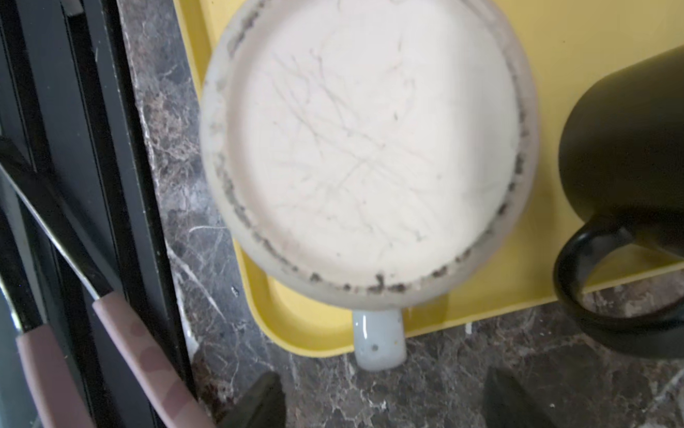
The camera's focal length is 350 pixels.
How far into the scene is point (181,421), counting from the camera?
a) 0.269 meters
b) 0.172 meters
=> b
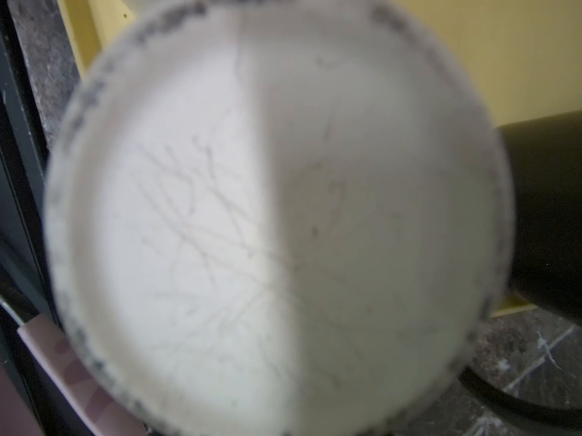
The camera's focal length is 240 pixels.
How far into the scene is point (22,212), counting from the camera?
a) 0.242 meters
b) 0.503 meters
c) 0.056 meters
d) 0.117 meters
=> d
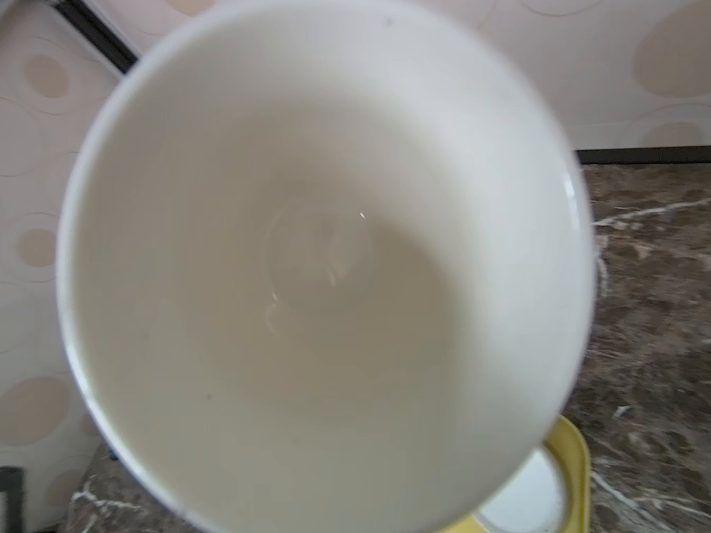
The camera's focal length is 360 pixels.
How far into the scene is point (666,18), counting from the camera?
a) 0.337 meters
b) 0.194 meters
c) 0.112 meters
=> a
